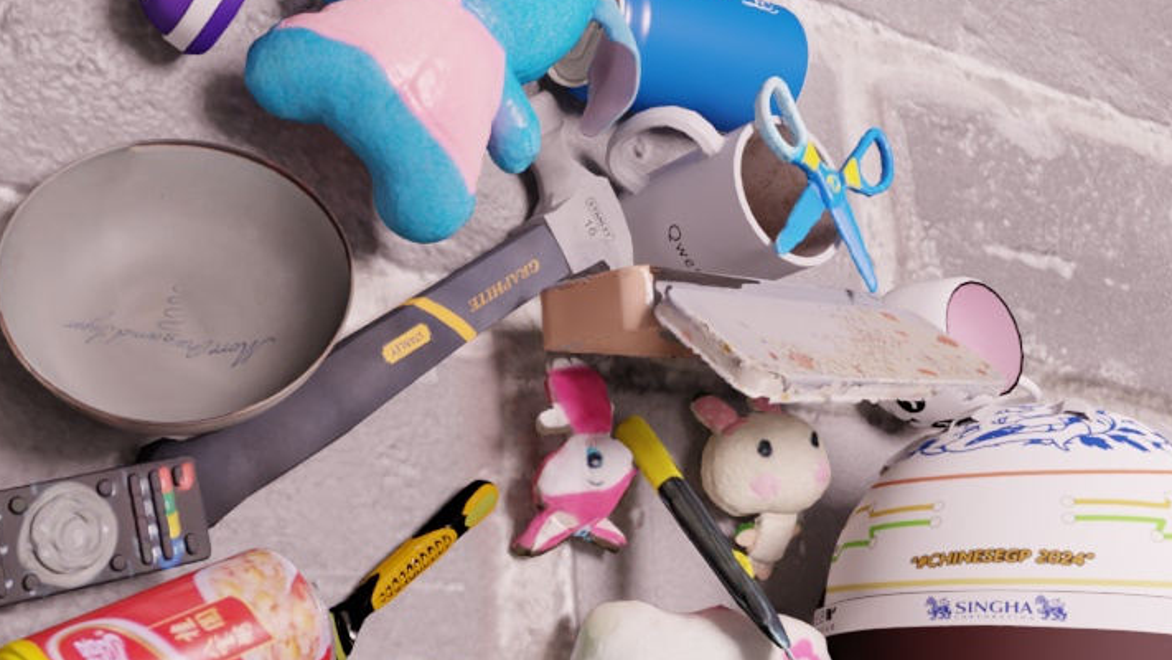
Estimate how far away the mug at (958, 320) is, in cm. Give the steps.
Endpoints: (951, 277), (950, 423)
True span ≈ 8.9 cm
Span in the image = √((951 − 950)² + (423 − 277)²) = 146 px
Focal length ≈ 1510 px
Distance = focal length × true span / span in the image = 1510 × 8.9 / 146 = 92.0 cm
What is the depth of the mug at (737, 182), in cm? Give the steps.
Endpoints: (625, 219), (833, 221)
True span ≈ 11.4 cm
Span in the image = √((833 − 625)² + (221 − 219)²) = 208 px
Distance = focal length × true span / span in the image = 1510 × 11.4 / 208 = 82.8 cm
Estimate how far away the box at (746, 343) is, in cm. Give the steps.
Endpoints: (544, 320), (999, 373)
True span ≈ 23.1 cm
Span in the image = √((999 − 544)² + (373 − 320)²) = 458 px
Distance = focal length × true span / span in the image = 1510 × 23.1 / 458 = 76.2 cm
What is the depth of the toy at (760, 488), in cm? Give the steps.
Endpoints: (761, 408), (761, 580)
True span ≈ 9.5 cm
Span in the image = 580 − 408 = 172 px
Distance = focal length × true span / span in the image = 1510 × 9.5 / 172 = 83.4 cm
